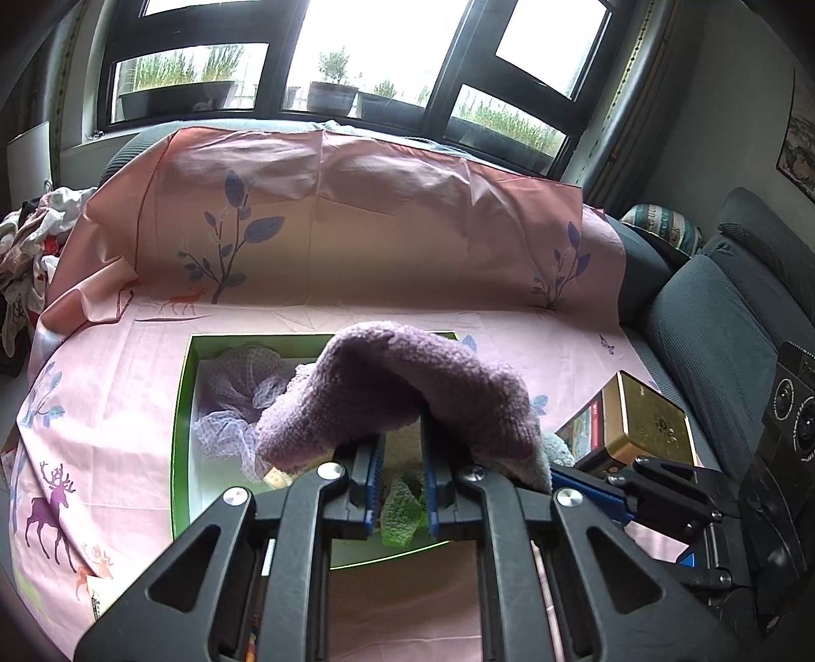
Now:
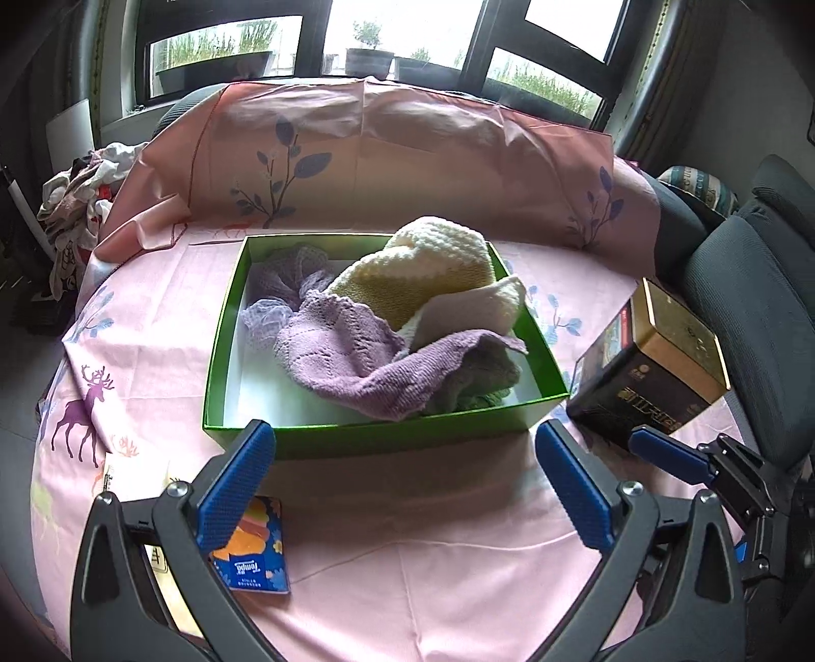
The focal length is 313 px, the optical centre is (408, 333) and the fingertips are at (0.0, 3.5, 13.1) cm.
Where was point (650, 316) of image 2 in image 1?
[624, 423]
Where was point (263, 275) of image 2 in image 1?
[212, 378]
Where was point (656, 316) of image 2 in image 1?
[630, 422]
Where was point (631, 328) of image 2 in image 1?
[602, 429]
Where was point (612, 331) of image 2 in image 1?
[581, 422]
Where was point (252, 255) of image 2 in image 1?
[199, 353]
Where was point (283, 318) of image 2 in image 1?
[239, 434]
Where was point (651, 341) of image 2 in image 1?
[623, 449]
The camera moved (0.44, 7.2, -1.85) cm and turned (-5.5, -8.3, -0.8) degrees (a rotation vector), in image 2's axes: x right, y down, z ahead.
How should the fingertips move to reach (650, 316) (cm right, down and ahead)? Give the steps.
Match in image 1: (624, 423)
Lens distortion: too large to triangulate
Depth by eye ≈ 20.3 cm
Right of the camera ≈ 20.1 cm
Down from the camera ≈ -1.4 cm
From the fingertips = (right, down, depth) − fingertips = (20.1, -1.4, 20.3) − (0.0, 3.5, 13.1) = (20.1, -4.9, 7.2) cm
Would closing now pinch that exact spot? no
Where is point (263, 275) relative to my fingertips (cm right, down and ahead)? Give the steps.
Match in image 1: (212, 378)
Lens distortion: too large to triangulate
Depth by eye ≈ 28.4 cm
Right of the camera ≈ -14.5 cm
Down from the camera ≈ -5.8 cm
From the fingertips = (right, down, depth) − fingertips = (-14.5, -5.8, 28.4) − (0.0, 3.5, 13.1) = (-14.5, -9.3, 15.3) cm
Would closing now pinch that exact spot? no
